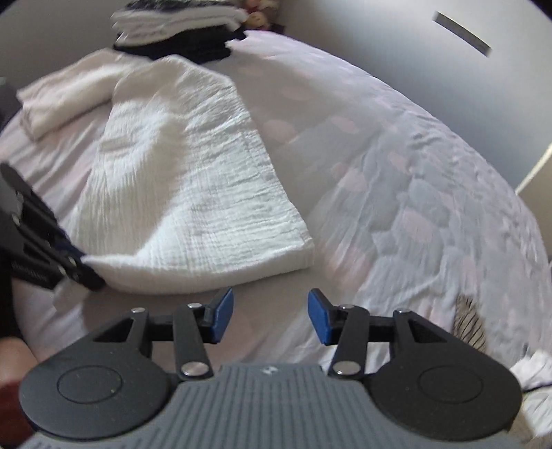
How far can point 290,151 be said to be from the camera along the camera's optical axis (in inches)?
16.30

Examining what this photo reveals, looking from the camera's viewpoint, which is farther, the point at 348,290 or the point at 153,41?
the point at 153,41

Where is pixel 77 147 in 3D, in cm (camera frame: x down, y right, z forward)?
(-13.2, -30.5, 30.8)

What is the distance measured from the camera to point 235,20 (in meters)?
0.581

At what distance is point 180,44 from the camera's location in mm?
478

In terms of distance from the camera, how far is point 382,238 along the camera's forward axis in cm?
35.4

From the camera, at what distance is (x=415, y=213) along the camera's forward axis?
1.350 ft

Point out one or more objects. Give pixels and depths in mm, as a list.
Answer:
- pale patterned bed sheet (396, 193): 429 mm

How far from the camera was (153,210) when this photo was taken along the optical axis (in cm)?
27.0

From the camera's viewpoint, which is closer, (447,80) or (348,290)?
(348,290)

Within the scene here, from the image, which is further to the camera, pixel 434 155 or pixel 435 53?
pixel 435 53

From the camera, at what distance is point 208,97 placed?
14.31 inches

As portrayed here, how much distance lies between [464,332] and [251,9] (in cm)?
233.7

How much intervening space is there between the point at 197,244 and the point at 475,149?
1938mm

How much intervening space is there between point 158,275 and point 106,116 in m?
0.348

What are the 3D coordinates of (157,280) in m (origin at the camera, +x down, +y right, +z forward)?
(0.043, -0.101, 0.212)

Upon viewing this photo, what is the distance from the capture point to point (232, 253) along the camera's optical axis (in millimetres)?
252

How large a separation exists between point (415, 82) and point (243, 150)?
68.12 inches
